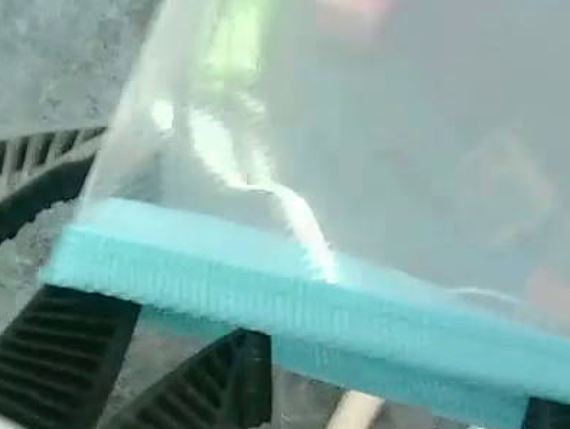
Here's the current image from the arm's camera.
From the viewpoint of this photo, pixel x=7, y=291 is 9.1 in away.
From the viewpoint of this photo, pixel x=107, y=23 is 9.8 in away.
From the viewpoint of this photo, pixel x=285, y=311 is 4.0 in away.
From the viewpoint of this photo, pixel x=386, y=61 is 7.5 in away.
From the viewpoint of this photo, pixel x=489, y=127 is 7.3 in away.
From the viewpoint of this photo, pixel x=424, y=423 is 9.1 in away.
